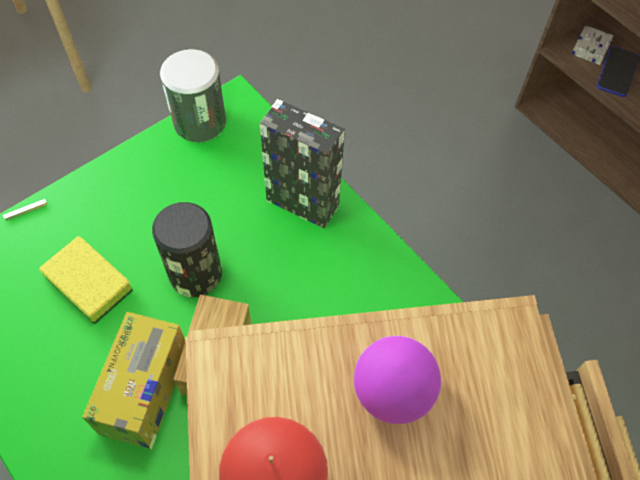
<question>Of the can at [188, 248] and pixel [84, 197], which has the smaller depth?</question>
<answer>can at [188, 248]</answer>
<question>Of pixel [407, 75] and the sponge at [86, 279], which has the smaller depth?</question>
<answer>sponge at [86, 279]</answer>
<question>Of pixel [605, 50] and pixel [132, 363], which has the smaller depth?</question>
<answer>pixel [132, 363]</answer>
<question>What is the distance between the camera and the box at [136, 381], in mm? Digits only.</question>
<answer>762</answer>
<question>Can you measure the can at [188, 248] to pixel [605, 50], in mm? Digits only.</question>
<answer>1383</answer>
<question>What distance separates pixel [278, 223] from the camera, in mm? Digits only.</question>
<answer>944</answer>
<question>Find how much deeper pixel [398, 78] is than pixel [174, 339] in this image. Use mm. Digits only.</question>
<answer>1268</answer>
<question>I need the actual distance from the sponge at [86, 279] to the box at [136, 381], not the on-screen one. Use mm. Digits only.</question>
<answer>173</answer>
